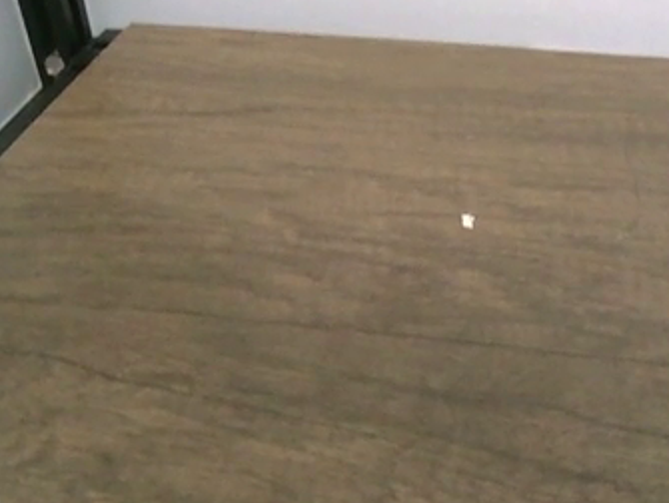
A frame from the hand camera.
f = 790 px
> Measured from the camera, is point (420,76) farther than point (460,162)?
yes
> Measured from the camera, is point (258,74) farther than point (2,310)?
yes
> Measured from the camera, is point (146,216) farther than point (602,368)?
yes
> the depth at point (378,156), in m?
0.351 m, roughly.
